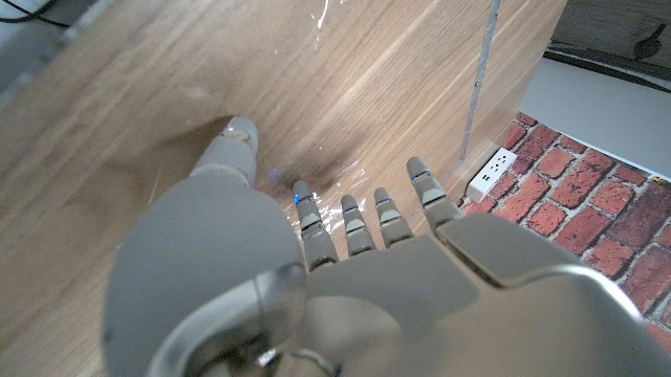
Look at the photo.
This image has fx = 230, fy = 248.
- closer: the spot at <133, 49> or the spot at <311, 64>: the spot at <133, 49>
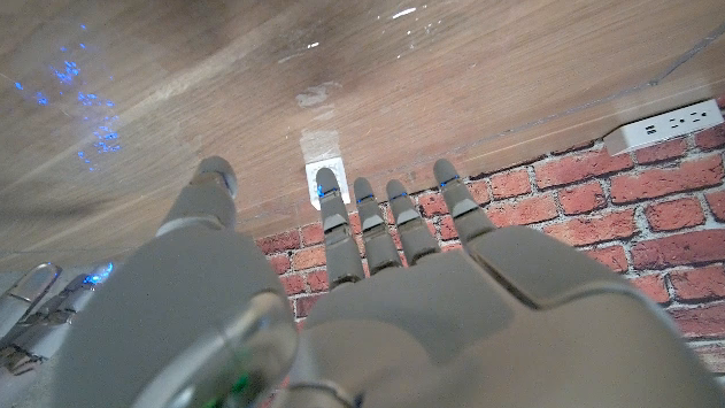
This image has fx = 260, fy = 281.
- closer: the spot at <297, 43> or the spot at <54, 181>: the spot at <297, 43>
